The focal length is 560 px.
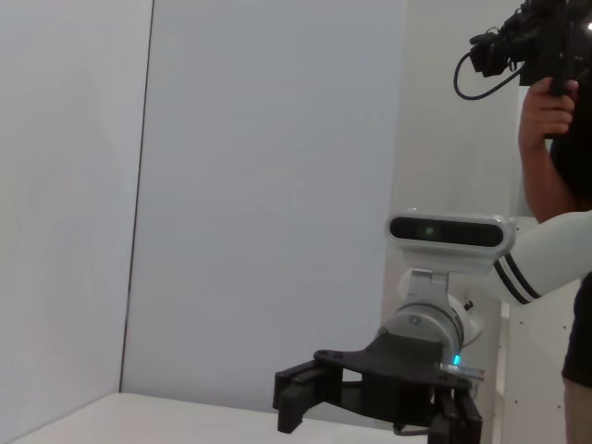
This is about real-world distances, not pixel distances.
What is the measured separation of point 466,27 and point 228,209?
93.6 centimetres

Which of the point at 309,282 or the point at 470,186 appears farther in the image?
the point at 470,186

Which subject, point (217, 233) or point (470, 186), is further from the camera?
point (470, 186)

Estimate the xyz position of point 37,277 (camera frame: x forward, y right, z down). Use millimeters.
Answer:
(636, -282, 60)

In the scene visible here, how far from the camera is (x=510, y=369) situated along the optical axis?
1564 millimetres

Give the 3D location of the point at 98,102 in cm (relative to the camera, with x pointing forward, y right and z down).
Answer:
(72.8, -24.5, -15.7)

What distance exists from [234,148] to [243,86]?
9.2 cm

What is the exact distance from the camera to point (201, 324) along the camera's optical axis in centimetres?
83.5

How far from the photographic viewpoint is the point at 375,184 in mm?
814

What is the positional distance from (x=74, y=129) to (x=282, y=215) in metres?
0.304

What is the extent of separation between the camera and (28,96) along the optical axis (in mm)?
597

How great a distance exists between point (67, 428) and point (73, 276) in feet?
0.600

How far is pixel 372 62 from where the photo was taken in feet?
2.677

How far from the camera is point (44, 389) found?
2.194ft

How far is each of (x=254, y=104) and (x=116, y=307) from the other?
357 millimetres

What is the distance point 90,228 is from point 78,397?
220 millimetres

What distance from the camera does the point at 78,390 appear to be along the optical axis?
739 millimetres

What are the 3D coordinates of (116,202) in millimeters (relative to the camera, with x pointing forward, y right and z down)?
(787, -242, -31)

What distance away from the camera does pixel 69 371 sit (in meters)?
0.715

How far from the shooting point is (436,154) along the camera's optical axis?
1.444 metres
